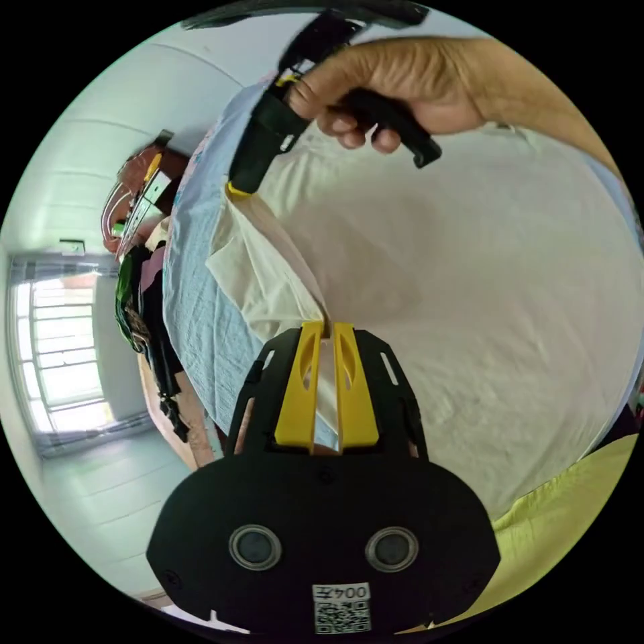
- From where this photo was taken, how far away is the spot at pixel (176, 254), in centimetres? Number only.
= 45.2
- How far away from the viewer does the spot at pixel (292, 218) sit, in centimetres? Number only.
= 26.1
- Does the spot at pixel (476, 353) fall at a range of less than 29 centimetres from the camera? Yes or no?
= yes
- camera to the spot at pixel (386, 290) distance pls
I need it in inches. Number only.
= 8.5
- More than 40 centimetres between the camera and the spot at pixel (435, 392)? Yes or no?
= no
